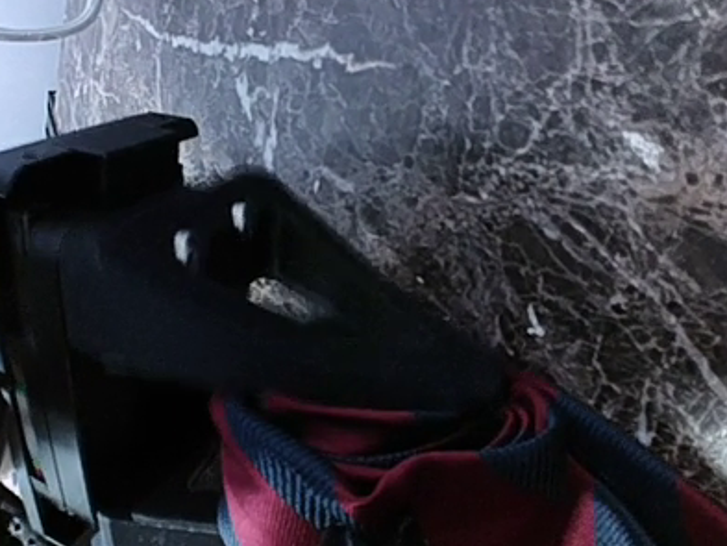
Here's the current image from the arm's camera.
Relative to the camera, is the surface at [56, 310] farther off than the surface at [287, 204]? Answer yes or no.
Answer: no
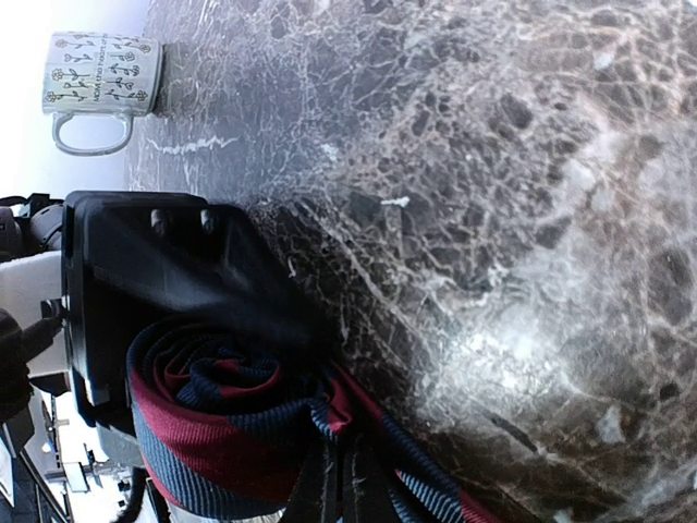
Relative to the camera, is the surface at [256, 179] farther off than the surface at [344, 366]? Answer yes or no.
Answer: yes
